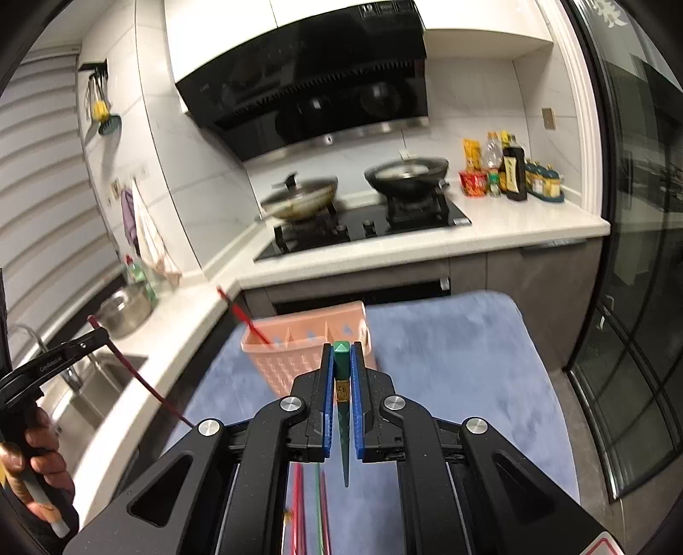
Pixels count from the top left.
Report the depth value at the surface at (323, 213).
1.022 meters.
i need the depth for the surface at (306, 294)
0.848 meters.
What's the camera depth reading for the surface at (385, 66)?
0.683 meters.
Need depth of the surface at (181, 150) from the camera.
0.748 meters.
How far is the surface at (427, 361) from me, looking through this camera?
0.437 meters.
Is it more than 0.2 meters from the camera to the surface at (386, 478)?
Yes.
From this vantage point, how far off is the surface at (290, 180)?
0.933 meters.
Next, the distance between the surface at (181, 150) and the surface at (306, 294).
0.724 meters.
